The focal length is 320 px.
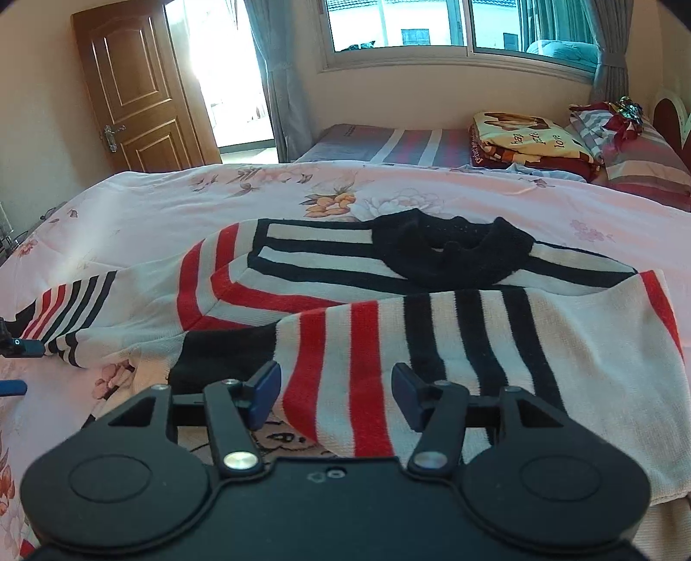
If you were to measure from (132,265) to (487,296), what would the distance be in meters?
0.418

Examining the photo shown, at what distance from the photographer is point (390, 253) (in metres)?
0.289

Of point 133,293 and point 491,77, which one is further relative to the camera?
point 491,77

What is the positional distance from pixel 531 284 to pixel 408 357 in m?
0.130

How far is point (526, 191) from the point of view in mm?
348

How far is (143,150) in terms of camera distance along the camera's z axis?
1794mm

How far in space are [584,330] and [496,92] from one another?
174.0 centimetres

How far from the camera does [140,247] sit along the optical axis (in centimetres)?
40.0

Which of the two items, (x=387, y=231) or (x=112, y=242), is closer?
(x=387, y=231)

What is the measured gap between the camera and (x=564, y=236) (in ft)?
0.913

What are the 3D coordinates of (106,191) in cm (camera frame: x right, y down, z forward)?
(-58.9, -25.7, 62.7)

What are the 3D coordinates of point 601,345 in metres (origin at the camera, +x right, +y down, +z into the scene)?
(0.183, 0.037, 0.167)

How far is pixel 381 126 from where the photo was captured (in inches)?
66.75

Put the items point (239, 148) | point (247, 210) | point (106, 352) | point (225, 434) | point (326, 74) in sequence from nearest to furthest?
point (225, 434)
point (106, 352)
point (247, 210)
point (326, 74)
point (239, 148)

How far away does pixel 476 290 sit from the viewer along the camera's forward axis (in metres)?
0.227

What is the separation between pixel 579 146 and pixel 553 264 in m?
1.155

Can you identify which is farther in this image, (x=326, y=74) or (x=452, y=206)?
(x=326, y=74)

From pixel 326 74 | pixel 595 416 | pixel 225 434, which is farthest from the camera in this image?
pixel 326 74

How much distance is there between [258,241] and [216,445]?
0.939 ft

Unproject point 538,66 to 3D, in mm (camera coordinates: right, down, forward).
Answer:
(1079, -1229, 1154)

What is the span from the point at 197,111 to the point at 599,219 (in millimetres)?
2708

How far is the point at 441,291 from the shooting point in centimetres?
24.7

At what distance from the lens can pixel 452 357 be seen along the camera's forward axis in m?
0.193
